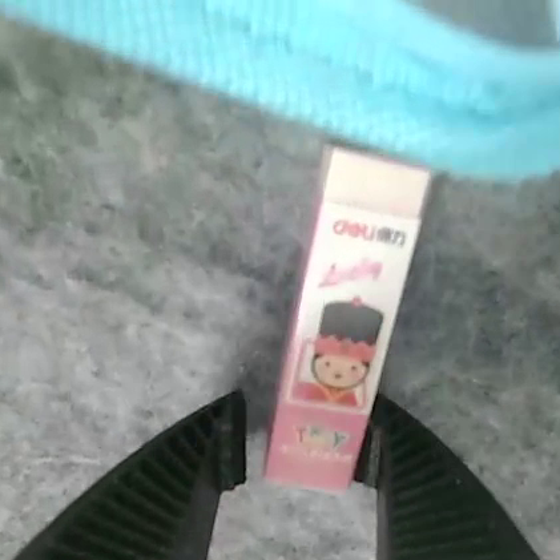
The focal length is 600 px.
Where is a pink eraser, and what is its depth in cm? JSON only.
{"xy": [371, 202], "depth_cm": 9.5}
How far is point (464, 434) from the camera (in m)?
0.12
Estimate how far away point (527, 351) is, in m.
0.12
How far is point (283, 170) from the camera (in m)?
0.10
